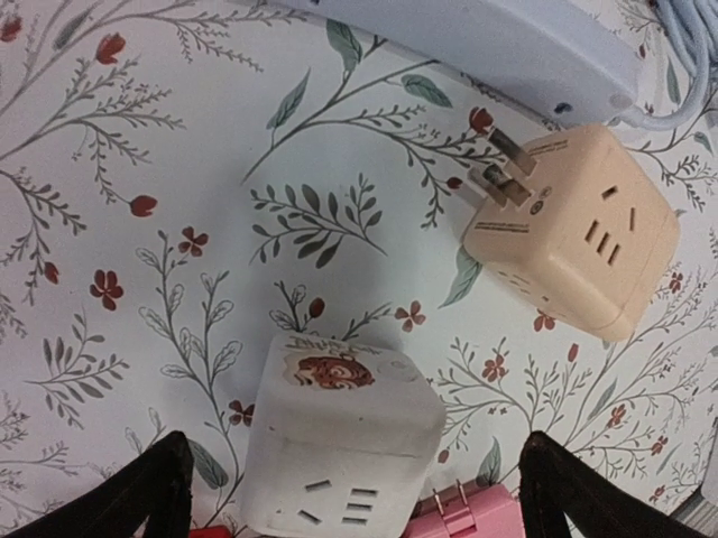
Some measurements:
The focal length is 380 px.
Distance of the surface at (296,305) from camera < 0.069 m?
no
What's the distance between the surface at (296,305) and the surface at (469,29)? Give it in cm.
Approximately 12.2 cm.
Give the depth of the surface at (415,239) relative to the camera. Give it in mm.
About 152 mm.
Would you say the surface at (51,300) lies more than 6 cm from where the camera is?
yes
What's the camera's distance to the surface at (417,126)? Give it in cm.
14.6 cm from the camera.
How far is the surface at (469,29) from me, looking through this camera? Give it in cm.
About 11.3 cm from the camera.
